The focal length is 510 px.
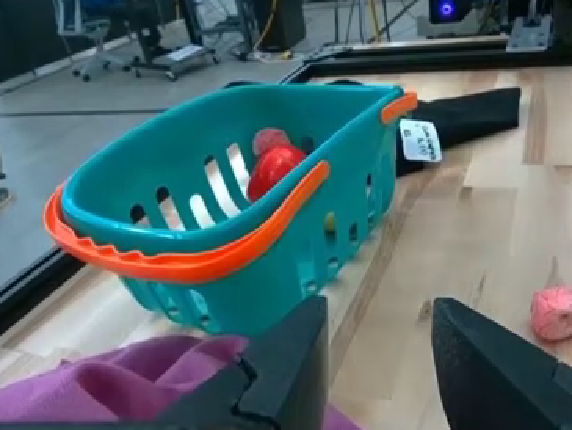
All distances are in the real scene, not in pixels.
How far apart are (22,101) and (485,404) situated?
5.252 m

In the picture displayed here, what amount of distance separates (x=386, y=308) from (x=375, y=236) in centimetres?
8.3

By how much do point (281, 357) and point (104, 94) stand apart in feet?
15.292

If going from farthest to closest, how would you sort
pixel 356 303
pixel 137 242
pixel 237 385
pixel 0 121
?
pixel 0 121 > pixel 356 303 > pixel 137 242 > pixel 237 385

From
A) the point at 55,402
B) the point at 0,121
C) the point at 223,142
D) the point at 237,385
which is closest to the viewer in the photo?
the point at 237,385

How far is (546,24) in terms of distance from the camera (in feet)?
2.367

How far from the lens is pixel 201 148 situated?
0.408m

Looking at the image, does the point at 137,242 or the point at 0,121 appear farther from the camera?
the point at 0,121

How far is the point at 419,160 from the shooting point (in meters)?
0.456

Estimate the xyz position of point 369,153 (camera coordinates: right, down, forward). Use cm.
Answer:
(5.4, -4.0, 32.5)

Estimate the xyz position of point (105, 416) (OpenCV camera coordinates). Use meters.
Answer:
(-0.064, 0.073, 0.187)

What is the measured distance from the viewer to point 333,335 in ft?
0.964

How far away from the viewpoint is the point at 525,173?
0.409 metres

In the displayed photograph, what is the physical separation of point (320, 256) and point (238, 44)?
186.98 inches

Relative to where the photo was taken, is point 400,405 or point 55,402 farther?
point 400,405

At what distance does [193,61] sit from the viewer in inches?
180.94

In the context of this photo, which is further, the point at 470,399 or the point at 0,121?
the point at 0,121

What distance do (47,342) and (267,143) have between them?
0.225 metres

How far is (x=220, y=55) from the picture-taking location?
15.285ft

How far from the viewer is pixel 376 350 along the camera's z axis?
275 mm

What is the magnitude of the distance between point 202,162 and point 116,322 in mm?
137

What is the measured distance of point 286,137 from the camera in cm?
45.9

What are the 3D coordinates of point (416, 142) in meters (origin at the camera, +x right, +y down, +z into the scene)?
(0.120, -0.067, 0.458)
